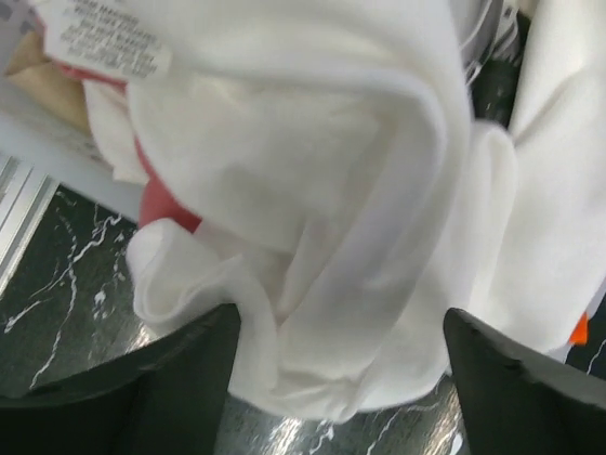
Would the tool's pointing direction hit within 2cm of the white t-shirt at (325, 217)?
no
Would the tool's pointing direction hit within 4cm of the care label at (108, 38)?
no
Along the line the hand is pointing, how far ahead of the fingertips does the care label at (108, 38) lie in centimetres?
3.5cm
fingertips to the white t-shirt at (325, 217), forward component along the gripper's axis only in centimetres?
1.8cm
